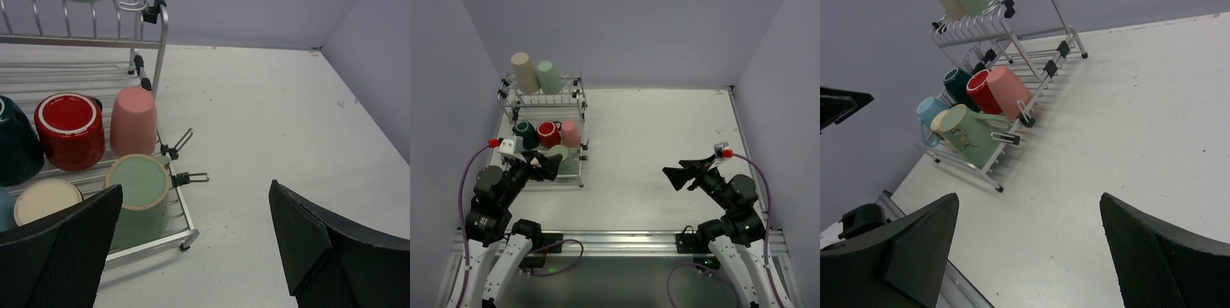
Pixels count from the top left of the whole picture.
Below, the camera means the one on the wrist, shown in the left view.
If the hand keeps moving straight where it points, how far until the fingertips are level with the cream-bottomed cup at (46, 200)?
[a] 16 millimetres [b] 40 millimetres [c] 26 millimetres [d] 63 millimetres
d

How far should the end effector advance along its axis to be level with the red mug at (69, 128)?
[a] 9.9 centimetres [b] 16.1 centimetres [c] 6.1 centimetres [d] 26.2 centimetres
b

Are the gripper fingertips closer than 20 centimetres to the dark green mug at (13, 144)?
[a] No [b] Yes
a

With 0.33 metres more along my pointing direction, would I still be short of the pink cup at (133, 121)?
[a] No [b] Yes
a

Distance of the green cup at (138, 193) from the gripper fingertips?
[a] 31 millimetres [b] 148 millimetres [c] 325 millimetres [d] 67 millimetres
b

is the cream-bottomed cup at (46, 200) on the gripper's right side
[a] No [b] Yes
a

